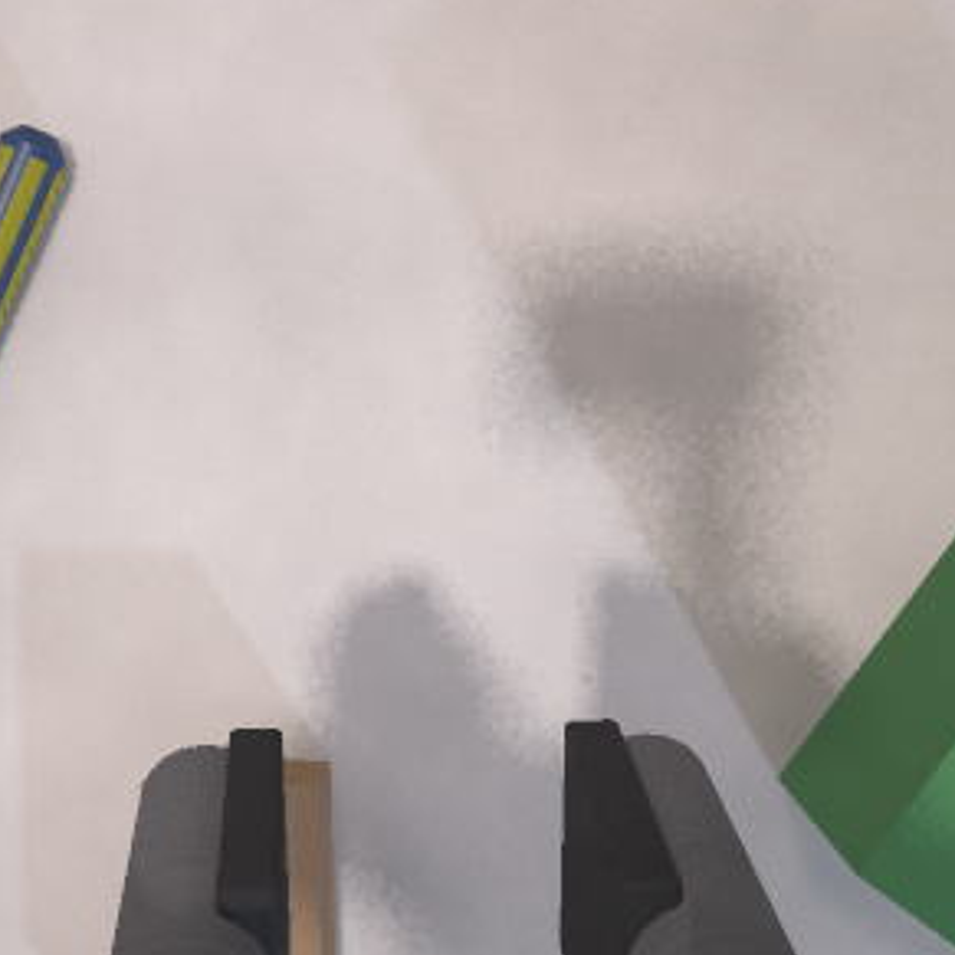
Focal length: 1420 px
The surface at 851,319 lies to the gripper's right.
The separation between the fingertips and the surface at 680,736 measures 11.6 cm.
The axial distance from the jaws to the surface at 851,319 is 11.3 cm.
